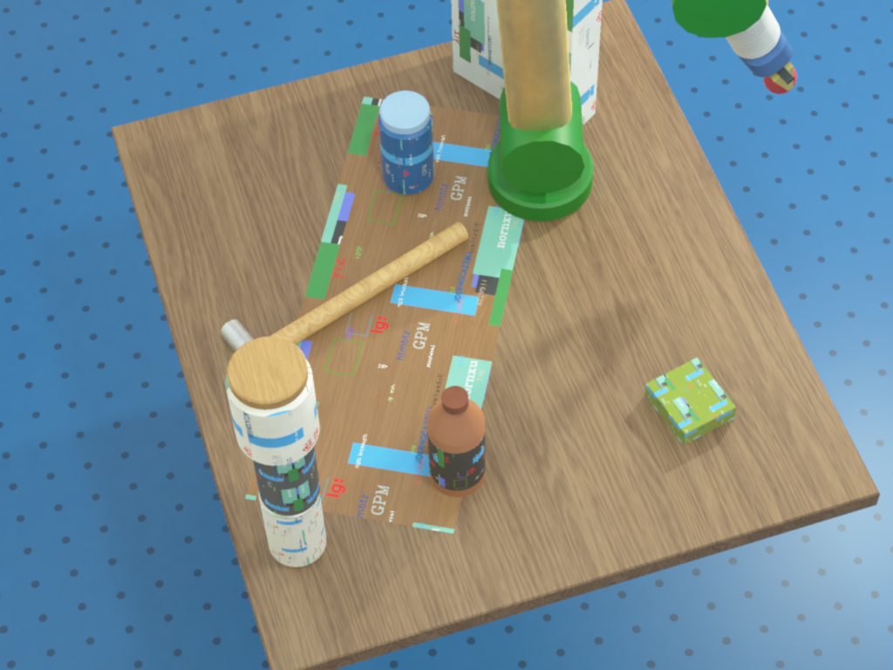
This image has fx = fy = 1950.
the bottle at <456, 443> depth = 2.17 meters
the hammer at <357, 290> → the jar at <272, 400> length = 0.51 meters
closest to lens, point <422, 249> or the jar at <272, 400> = the jar at <272, 400>
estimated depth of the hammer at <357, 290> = 2.40 meters
